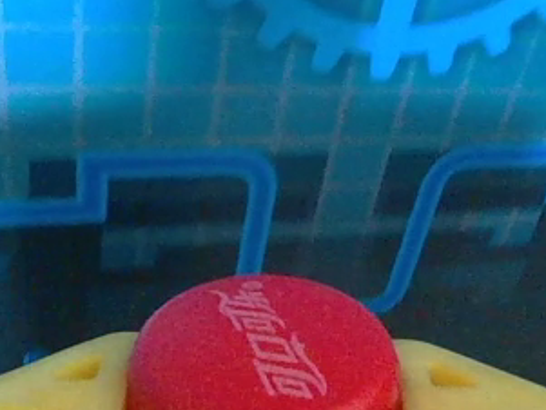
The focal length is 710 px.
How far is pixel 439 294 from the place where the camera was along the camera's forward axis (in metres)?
0.543

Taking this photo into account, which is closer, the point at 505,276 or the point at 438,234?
the point at 438,234

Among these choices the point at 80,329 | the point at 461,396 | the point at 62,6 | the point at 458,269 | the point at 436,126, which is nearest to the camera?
the point at 461,396

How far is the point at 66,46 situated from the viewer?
1.124 feet

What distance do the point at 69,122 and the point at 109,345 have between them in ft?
0.992

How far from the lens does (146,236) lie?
0.436 m

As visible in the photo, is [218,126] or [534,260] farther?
[534,260]

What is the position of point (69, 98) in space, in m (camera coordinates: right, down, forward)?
(-0.106, -0.055, 0.362)

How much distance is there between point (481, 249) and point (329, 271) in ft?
0.380

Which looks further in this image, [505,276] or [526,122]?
[505,276]

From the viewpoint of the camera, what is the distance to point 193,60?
36.6 cm

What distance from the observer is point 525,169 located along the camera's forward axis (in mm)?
480

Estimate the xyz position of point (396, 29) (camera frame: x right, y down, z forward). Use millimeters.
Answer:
(68, -97, 384)

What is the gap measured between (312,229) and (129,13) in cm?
19.4

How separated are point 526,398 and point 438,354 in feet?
0.043

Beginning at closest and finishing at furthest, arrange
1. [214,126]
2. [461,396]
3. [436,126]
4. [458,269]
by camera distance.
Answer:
[461,396]
[214,126]
[436,126]
[458,269]

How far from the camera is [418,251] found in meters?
0.506

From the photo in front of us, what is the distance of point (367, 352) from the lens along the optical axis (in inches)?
3.28

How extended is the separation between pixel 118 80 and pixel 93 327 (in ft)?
0.614

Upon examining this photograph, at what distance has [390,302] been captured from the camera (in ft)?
1.751

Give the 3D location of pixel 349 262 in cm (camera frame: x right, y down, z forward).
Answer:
(5.2, 3.8, 49.5)

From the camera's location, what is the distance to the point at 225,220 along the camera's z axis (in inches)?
17.44
